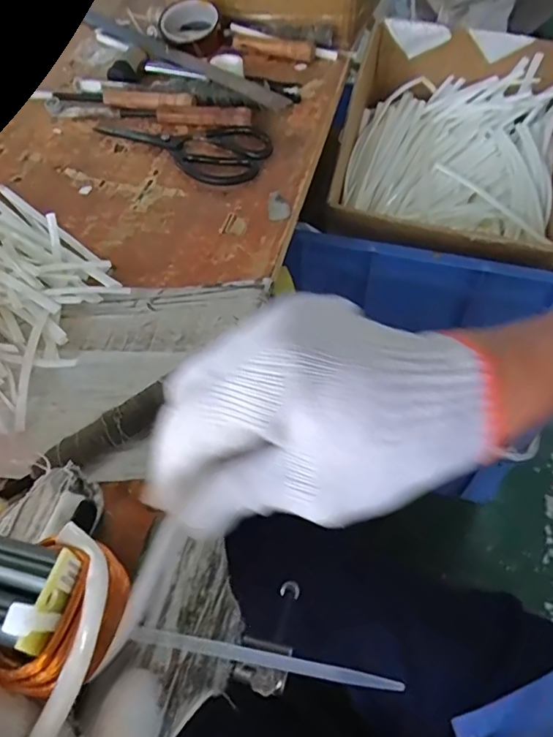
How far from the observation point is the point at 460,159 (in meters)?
0.922

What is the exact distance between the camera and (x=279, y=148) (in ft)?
2.222

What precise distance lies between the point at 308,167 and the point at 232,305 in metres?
0.249

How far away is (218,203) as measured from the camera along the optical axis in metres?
0.597

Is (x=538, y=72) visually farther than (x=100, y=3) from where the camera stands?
No

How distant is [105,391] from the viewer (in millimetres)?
437

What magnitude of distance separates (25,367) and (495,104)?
890mm

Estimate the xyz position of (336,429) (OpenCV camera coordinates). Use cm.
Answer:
(2.1, 2.2, 18.9)

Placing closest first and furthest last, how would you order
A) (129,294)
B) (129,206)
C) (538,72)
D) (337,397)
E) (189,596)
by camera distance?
(337,397)
(189,596)
(129,294)
(129,206)
(538,72)

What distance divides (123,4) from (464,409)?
3.613 ft

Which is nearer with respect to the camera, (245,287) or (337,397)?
(337,397)

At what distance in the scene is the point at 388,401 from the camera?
190 millimetres

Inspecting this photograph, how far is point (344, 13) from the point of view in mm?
841

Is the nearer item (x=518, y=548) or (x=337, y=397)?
(x=337, y=397)

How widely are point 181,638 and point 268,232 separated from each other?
0.428 metres

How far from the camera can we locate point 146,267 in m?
0.532

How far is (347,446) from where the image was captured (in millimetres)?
191

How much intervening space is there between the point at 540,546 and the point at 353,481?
1.161 m

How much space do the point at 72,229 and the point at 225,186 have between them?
180 mm

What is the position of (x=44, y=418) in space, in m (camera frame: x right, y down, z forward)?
(-0.186, 0.040, 0.421)

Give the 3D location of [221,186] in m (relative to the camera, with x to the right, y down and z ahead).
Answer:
(-0.065, -0.216, 0.621)

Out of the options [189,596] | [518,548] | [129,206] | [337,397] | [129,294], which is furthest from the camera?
[518,548]

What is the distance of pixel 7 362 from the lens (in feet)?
1.455
